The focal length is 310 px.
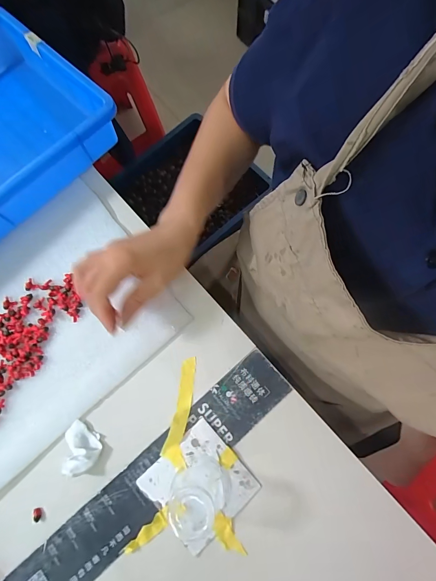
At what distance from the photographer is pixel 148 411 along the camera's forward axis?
337 mm

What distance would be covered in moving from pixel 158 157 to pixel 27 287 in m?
0.856

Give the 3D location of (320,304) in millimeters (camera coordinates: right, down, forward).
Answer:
(80, 11, 239)

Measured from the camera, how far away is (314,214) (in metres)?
0.219

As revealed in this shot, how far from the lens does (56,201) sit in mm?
390

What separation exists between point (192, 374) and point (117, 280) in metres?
0.136

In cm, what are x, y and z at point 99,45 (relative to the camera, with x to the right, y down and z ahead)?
(-30.5, -63.2, 78.6)

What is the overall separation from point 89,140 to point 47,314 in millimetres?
210

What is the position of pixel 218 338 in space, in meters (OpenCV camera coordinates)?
(0.001, 0.055, 0.349)

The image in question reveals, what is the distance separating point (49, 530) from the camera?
30.8 centimetres

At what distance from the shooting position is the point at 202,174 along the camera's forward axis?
0.335 meters

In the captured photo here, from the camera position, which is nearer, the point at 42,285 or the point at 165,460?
the point at 165,460

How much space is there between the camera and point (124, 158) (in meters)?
1.039

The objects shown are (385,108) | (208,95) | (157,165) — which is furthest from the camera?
(208,95)

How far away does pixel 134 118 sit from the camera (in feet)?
4.490

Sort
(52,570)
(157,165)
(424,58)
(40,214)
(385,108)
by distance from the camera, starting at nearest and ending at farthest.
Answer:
(424,58)
(385,108)
(52,570)
(40,214)
(157,165)

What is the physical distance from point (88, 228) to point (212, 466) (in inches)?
12.13

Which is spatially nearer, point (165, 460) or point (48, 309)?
point (165, 460)

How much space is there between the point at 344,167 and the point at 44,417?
0.371 meters

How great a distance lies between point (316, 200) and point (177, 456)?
280 mm

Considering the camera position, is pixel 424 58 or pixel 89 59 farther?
pixel 89 59

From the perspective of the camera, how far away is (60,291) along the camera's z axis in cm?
35.6

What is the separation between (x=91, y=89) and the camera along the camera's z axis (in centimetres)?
35.4
